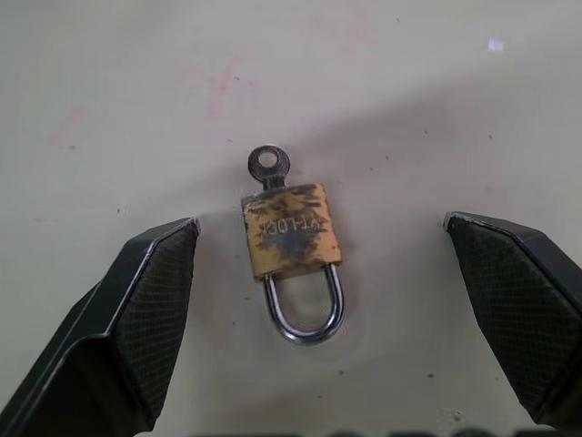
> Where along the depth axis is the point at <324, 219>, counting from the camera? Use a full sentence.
Measured from the camera, the point at <324, 219> is 3.7 inches away.
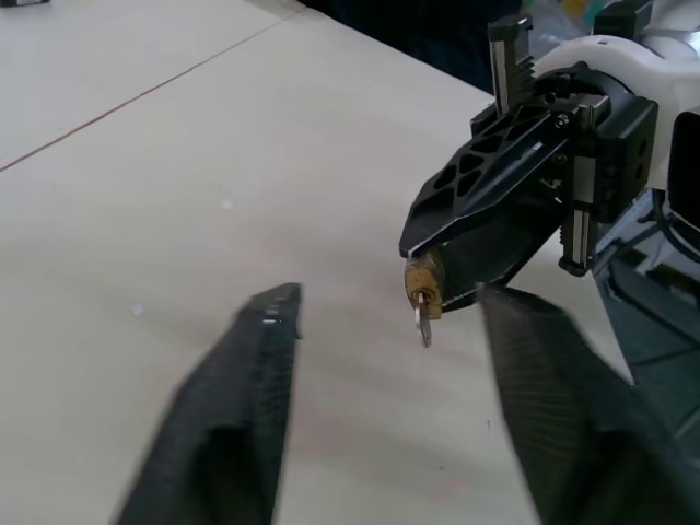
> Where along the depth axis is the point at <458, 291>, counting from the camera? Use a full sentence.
Measured from the camera, the point at <458, 291> is 5.2 inches away.
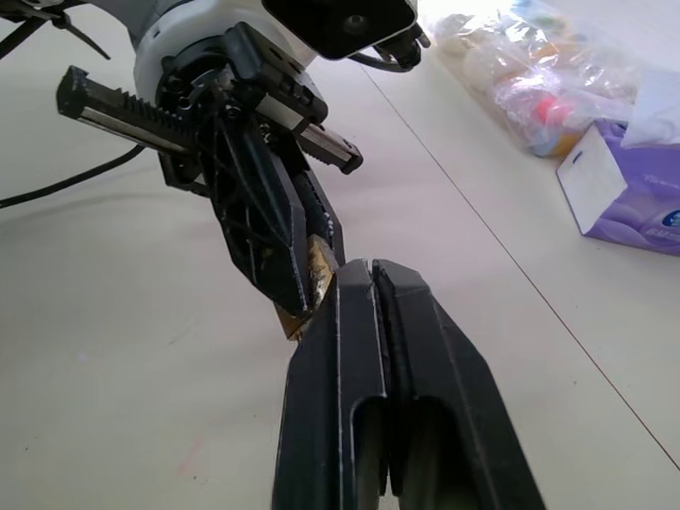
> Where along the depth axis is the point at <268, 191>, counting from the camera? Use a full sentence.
Measured from the camera, the point at <268, 191> is 4.6 inches away.
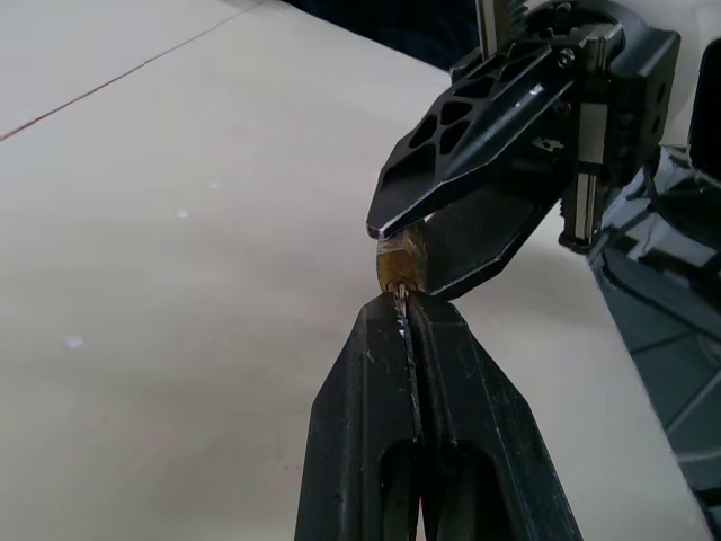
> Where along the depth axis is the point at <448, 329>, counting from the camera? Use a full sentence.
Measured from the camera, the point at <448, 329> is 2.9 inches away.
